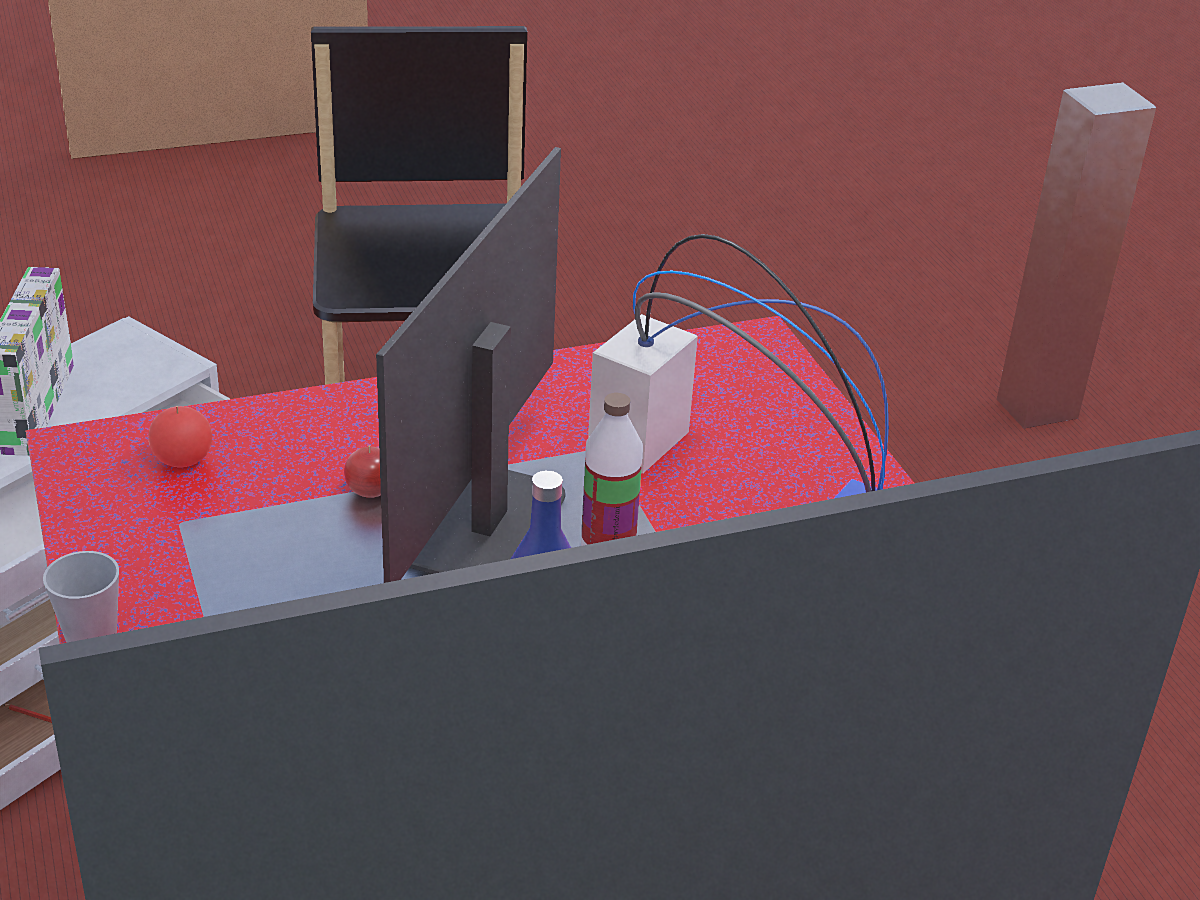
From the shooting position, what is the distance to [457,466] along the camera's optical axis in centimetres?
204.8

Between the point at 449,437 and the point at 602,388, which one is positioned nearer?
the point at 449,437

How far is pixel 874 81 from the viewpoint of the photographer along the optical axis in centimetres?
540.1

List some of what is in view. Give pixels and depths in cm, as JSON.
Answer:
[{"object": "bottle", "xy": [612, 475], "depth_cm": 205.7}, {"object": "cup", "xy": [84, 594], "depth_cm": 199.1}]

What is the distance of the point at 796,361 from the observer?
8.259ft

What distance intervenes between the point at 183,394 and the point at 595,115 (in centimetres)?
224.5

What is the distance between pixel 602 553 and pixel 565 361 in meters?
1.030

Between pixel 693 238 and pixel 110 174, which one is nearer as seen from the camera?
pixel 693 238

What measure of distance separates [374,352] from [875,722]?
249.1cm

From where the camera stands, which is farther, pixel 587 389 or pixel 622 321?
pixel 622 321

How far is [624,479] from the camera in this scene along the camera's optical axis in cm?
206.4

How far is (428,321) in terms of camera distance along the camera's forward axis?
1848 mm

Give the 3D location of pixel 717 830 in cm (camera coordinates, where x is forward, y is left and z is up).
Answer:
(174.4, -11.6, -37.7)

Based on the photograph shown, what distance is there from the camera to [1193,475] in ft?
5.508

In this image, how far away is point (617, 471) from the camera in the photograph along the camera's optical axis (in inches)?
80.88

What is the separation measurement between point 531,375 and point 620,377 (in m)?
0.116

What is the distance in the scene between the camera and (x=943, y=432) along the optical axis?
12.753 ft

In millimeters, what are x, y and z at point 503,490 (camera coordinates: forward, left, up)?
(2153, 118, -50)
